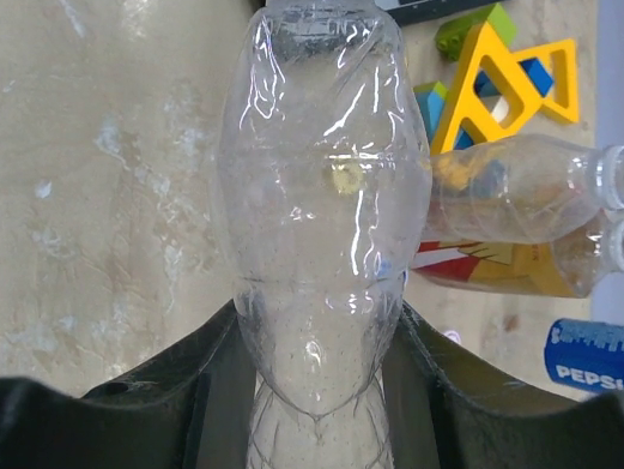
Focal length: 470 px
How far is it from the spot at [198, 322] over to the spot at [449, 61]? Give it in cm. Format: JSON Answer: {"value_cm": 32.6}
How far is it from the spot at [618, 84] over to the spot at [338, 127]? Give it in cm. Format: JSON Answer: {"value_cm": 65.4}
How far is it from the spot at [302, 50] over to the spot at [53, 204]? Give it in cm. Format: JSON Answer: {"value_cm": 23.2}
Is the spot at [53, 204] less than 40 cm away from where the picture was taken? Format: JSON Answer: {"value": true}
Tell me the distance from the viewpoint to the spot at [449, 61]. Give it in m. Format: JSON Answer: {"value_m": 0.440}
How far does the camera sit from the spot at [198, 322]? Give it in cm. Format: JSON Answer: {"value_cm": 31.4}
